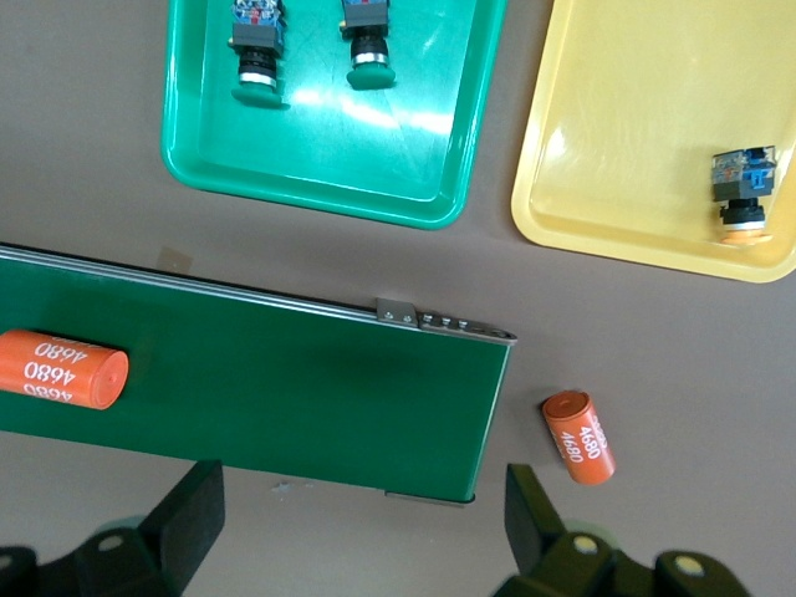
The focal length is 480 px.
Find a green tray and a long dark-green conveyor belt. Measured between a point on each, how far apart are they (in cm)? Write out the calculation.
Green tray: pixel (337, 149), depth: about 41.2 cm
Long dark-green conveyor belt: pixel (312, 387), depth: about 39.3 cm
Offset across the image: about 20.1 cm
Depth offset = 41.2 - 39.3 = 1.9 cm
Distance = sqrt(offset across the image^2 + depth offset^2) = sqrt(20.1^2 + 1.9^2) = 20.2 cm
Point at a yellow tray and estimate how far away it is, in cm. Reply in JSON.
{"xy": [622, 124], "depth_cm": 40.8}
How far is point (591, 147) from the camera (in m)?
0.41
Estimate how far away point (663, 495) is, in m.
0.50
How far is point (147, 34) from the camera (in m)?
0.39
